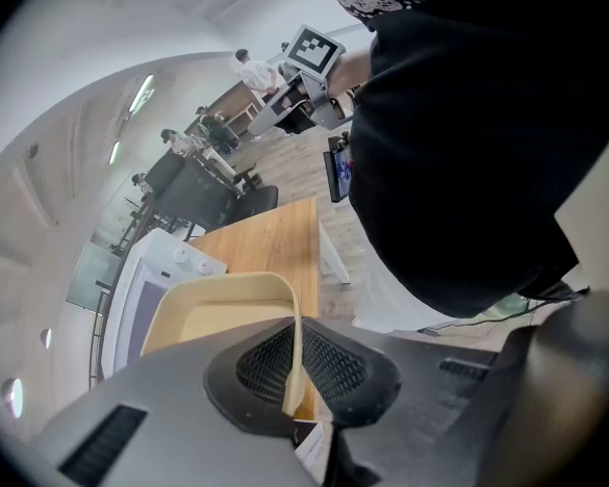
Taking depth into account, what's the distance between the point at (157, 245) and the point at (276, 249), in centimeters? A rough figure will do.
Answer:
31 cm
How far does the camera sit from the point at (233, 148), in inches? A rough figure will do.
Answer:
152 in
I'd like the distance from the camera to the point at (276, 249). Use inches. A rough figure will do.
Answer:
18 in
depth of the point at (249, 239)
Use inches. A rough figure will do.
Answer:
20 in
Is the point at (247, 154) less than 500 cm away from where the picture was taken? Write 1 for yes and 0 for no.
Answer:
1
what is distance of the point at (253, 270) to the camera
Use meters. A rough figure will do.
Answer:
0.44 m
